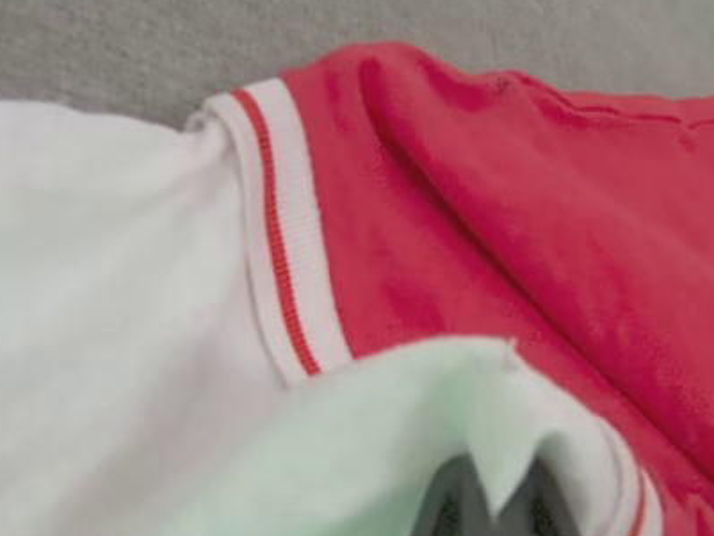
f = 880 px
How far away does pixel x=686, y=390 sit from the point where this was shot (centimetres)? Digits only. 20.4
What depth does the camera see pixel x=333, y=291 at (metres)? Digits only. 0.162
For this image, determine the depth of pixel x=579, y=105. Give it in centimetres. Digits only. 24.6
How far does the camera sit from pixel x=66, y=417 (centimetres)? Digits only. 13.0
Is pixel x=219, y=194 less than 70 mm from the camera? No.
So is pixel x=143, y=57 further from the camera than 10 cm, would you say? Yes.
